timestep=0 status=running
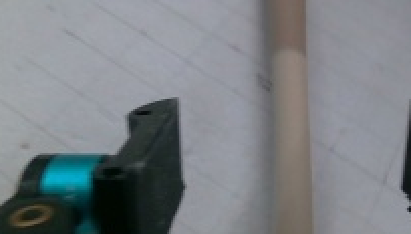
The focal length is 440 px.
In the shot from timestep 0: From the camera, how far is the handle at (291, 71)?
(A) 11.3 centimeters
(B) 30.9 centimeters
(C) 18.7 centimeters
C
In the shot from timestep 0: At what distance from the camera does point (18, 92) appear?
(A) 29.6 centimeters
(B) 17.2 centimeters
B
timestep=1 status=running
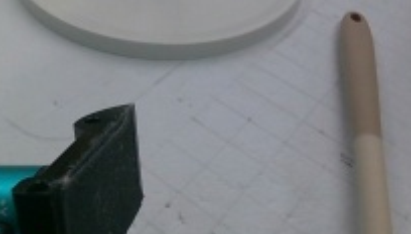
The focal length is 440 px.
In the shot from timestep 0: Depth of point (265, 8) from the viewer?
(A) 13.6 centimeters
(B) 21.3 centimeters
B
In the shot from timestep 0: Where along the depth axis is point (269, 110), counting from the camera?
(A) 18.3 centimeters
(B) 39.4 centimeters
A
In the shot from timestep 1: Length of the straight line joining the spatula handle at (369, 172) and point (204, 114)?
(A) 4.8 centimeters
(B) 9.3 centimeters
B
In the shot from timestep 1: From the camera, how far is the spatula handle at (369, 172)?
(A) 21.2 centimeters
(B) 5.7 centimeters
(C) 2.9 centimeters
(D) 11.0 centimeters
A
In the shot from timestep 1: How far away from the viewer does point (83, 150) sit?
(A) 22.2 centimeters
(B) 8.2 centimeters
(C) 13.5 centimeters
B
